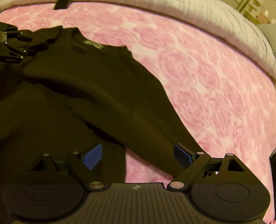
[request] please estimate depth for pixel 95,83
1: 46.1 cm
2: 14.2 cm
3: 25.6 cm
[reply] 3
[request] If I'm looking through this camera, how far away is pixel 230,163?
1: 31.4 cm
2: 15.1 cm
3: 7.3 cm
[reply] 3
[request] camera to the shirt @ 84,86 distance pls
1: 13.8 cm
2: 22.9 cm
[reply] 2
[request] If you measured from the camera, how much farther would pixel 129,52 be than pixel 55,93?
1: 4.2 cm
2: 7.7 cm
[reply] 2
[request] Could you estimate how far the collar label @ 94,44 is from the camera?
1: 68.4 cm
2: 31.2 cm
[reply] 2
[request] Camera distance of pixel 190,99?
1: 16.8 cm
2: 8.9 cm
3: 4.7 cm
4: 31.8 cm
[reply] 4
